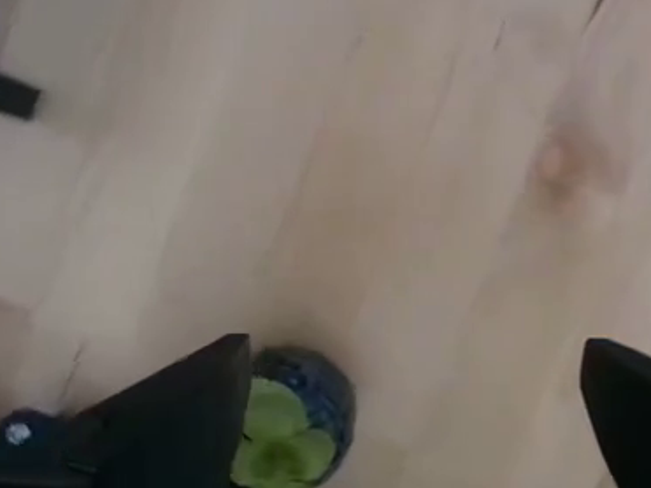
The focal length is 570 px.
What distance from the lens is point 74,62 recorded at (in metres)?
0.257

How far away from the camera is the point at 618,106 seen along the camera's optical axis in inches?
9.90

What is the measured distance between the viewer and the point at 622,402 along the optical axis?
0.088m

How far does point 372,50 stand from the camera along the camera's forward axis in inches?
9.96

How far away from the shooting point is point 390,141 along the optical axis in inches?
10.08

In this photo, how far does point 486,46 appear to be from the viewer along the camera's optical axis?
0.824ft

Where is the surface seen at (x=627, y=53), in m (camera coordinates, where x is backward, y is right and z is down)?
(-0.249, 0.136, -0.086)

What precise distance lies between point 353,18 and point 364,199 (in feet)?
0.260

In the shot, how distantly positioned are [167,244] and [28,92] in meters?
0.089

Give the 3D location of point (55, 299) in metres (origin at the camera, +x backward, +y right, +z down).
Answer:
(-0.266, -0.123, 0.026)

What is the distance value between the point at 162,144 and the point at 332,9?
96 millimetres

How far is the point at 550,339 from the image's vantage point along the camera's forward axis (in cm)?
26.1

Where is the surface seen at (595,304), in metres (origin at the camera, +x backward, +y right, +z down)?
(-0.259, 0.128, 0.029)

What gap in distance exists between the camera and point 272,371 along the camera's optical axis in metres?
0.221

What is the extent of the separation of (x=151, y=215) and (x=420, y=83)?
13.4 centimetres

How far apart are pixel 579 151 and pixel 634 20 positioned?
6.3 centimetres

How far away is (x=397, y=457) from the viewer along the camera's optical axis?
0.268 meters

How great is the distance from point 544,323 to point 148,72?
0.700 feet
